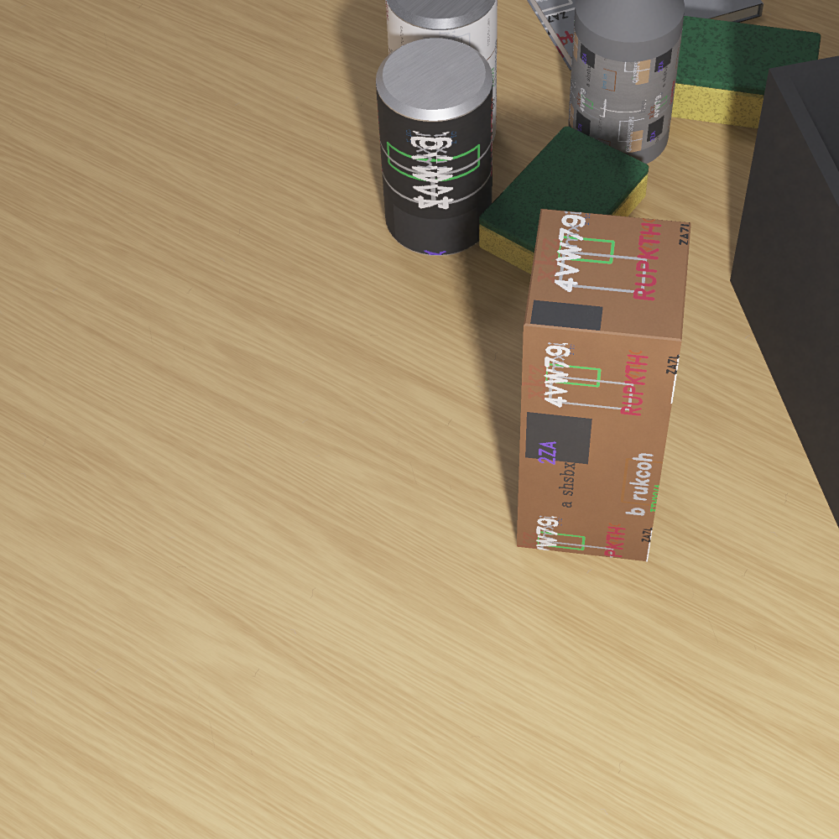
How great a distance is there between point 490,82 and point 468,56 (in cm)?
2.2

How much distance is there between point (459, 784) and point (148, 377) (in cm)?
31.0

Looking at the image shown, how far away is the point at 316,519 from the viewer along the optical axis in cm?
92.2

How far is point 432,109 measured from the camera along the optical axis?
93.0 cm

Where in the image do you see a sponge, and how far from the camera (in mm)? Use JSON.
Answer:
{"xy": [732, 68], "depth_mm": 1064}

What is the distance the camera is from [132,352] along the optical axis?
99.3cm

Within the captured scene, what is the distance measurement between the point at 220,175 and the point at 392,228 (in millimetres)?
126

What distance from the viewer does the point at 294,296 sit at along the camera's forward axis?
3.326 feet

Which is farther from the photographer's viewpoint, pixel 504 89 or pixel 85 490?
pixel 504 89

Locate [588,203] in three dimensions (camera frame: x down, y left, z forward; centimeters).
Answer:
(-13.0, -10.2, 101.3)

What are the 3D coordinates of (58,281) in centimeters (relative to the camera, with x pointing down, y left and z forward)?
(-8.4, 22.0, 102.6)

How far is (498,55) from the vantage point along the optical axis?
1129mm

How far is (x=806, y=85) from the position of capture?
34.51 inches

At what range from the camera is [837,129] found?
0.910 metres

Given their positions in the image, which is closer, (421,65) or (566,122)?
(421,65)

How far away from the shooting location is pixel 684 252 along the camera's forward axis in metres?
0.772

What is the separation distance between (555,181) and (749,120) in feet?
0.478

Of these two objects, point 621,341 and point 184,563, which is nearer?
point 621,341
